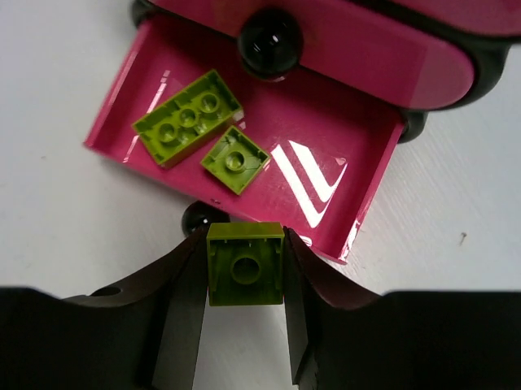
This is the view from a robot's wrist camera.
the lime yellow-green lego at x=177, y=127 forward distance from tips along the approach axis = 83 mm
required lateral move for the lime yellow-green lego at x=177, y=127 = left
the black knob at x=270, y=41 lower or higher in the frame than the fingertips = higher
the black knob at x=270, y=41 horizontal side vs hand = right
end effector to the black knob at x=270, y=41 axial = 57 mm
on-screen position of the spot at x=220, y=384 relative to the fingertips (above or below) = below
